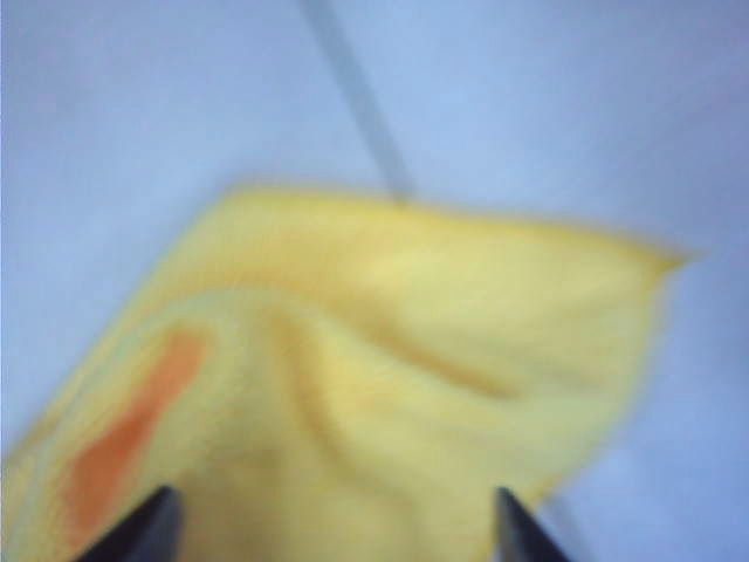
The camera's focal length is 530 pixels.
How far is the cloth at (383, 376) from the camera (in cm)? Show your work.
Actual size ~ 17.5 cm
Endpoints: (73, 374), (638, 378)
Size in pixels = sqrt((638 - 73)**2 + (378 - 374)**2) = 565 px
Depth = focal length * actual size / size in pixels = 530 * 17.5 / 565 = 16.4 cm
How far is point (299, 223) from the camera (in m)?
0.164
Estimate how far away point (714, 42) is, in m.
0.170
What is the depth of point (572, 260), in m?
0.168
